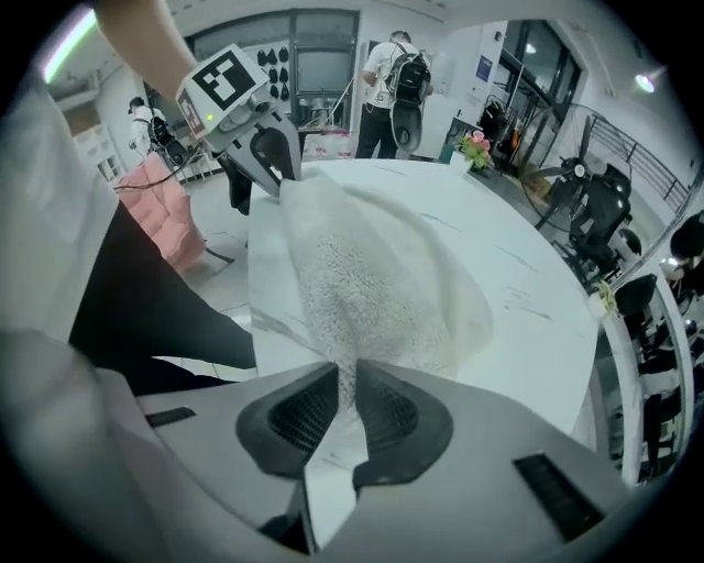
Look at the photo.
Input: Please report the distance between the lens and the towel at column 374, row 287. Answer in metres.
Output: ~0.140 m
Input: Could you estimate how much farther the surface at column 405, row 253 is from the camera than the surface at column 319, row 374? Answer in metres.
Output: ~0.112 m
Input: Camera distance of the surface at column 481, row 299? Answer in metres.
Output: ~0.173 m
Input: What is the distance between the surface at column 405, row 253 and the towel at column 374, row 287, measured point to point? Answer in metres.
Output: ~0.087 m
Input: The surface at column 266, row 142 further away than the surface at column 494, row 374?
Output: Yes
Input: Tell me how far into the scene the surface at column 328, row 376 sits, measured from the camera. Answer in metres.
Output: ~0.094 m
